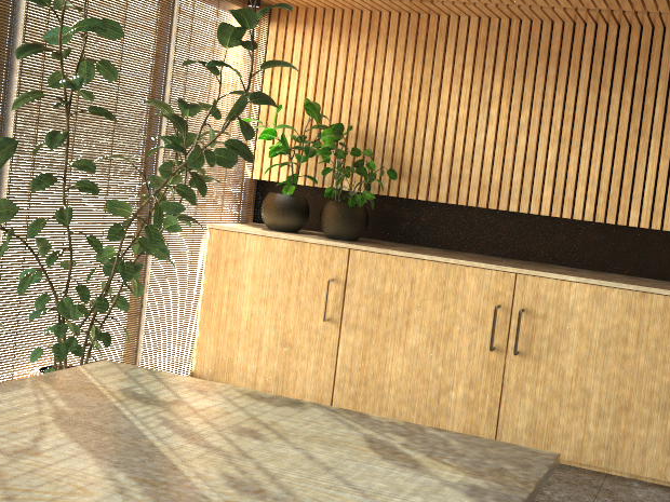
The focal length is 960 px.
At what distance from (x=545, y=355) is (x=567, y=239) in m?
1.12

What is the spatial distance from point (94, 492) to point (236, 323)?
4.93 meters

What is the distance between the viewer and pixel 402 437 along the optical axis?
3.18 metres

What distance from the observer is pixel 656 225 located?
667 cm

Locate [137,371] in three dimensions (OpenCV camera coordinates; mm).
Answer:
(-749, 460, 3726)

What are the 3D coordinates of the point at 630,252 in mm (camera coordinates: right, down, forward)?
(2177, 9, 6944)

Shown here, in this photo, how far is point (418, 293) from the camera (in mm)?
6753

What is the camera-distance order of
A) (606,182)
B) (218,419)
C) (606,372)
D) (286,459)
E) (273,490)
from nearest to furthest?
1. (273,490)
2. (286,459)
3. (218,419)
4. (606,372)
5. (606,182)

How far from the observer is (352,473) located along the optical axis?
275 cm

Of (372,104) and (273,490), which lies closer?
(273,490)

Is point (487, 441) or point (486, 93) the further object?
point (486, 93)

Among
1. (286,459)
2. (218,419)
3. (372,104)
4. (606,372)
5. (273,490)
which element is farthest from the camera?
(372,104)

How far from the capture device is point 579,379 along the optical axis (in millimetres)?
6327

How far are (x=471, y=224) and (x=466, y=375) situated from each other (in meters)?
1.33

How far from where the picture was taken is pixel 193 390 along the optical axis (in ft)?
11.6

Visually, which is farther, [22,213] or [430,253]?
[430,253]

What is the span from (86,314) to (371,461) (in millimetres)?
3089

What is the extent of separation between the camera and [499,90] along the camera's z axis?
7086 mm

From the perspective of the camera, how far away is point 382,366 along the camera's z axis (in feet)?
22.6

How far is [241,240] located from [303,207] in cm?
53

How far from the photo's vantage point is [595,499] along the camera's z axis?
18.8 ft

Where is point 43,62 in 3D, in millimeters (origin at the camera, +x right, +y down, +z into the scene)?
(-1637, -1067, 5491)

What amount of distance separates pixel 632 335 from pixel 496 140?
193 cm
